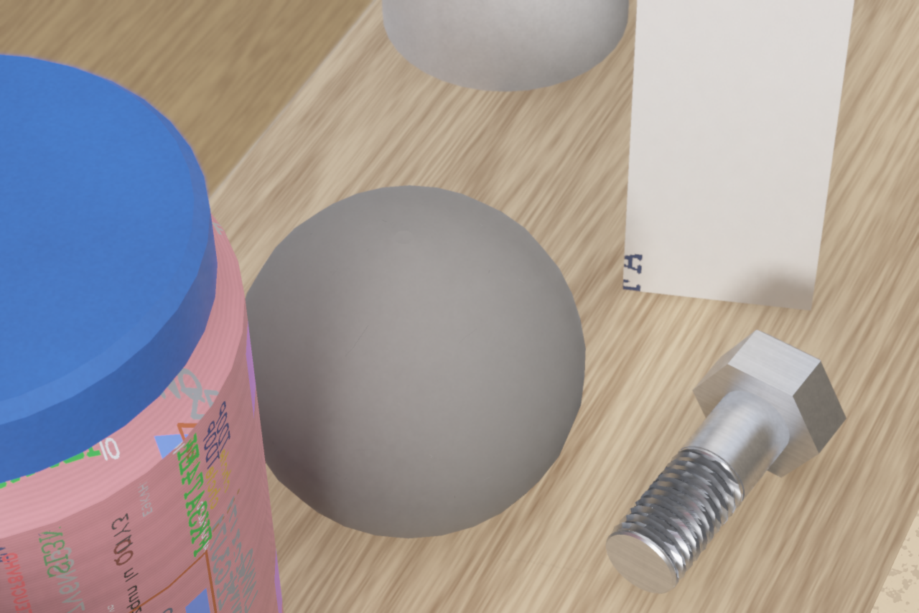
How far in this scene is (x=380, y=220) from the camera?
1.365 feet

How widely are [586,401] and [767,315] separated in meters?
0.046

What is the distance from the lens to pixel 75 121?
0.327 metres

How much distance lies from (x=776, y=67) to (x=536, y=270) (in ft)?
0.212

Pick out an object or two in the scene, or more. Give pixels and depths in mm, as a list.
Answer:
- ball (413,361): 403 mm

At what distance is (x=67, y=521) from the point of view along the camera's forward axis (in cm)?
30.4

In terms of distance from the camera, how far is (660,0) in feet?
1.425

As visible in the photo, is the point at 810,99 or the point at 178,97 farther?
the point at 178,97

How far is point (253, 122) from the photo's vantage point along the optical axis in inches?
63.94

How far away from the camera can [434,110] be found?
0.535 meters

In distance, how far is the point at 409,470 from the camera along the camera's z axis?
0.409 m

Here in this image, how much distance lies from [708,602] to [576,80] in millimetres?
152

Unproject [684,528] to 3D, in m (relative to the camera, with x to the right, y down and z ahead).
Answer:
(0.042, 0.041, 0.428)

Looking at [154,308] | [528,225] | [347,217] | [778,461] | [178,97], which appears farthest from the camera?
[178,97]

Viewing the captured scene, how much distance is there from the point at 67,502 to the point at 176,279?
0.108 ft

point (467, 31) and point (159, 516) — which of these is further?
point (467, 31)

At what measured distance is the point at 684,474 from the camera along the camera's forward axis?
435 millimetres

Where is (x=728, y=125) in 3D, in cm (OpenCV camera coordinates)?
(5.3, -3.6, 45.4)
